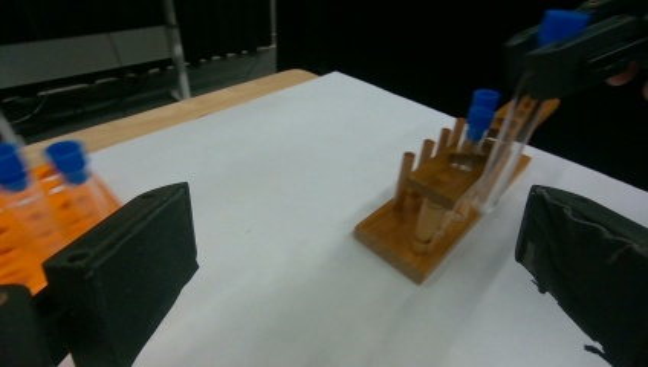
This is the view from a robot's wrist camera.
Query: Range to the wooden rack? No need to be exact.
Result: around 21 centimetres
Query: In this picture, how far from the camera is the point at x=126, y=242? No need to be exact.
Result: around 6 centimetres
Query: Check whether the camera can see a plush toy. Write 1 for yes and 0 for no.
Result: 0
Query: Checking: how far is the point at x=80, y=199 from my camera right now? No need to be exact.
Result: around 18 centimetres
